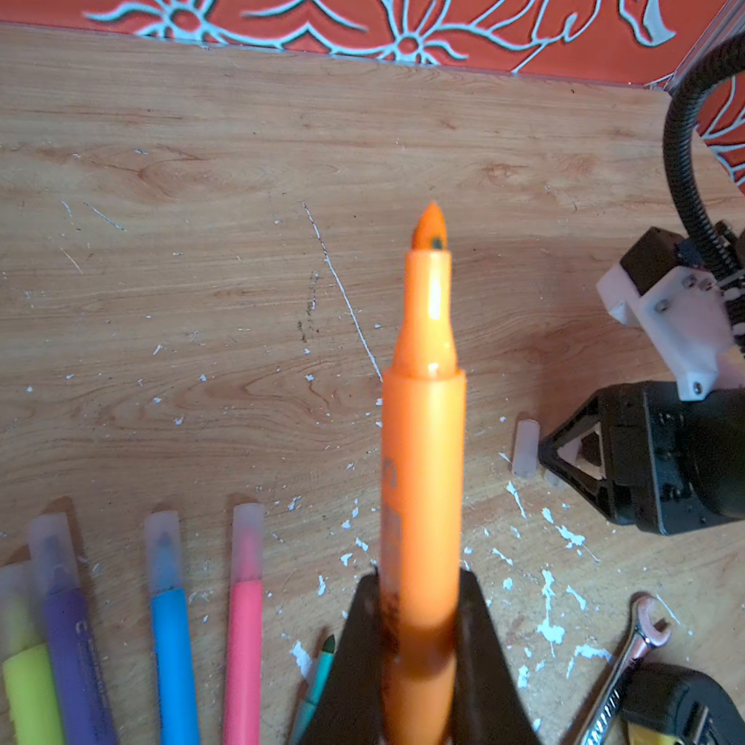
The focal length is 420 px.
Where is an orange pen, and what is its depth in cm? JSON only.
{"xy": [421, 379], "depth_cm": 6.9}
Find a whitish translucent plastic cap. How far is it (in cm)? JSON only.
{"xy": [165, 557], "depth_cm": 20.6}
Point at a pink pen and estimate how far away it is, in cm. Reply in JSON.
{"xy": [244, 655], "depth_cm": 19.6}
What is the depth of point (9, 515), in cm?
20.5
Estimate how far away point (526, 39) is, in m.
0.523
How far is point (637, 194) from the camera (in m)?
0.478
